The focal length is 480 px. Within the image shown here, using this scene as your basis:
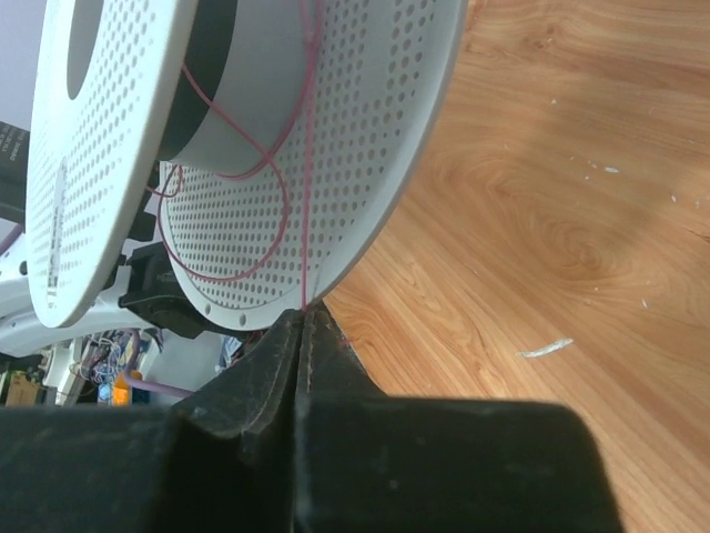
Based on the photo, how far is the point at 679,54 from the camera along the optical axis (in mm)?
262

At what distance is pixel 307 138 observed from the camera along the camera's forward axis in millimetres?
154

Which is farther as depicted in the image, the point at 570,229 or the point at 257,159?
the point at 570,229

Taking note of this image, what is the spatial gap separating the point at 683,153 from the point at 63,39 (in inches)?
11.14

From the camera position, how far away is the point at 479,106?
36.9 centimetres

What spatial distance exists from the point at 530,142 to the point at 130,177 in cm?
29.0

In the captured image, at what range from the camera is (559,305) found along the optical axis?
0.28 metres

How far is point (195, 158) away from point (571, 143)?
0.754 feet

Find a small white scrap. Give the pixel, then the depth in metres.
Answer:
(546, 349), 0.272 metres

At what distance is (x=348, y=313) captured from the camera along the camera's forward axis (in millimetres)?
424

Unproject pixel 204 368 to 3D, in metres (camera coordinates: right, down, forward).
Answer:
(-0.205, 0.138, 0.635)

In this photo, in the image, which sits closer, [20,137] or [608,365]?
[608,365]

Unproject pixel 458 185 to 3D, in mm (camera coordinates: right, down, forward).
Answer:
(76, -60, 362)

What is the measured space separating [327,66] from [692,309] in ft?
0.64

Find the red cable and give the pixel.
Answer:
[308, 167]

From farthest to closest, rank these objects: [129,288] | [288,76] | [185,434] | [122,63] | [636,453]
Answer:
1. [129,288]
2. [636,453]
3. [288,76]
4. [122,63]
5. [185,434]

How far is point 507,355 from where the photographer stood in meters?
0.29

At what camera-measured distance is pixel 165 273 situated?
445mm

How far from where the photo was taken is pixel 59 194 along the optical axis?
0.456 ft
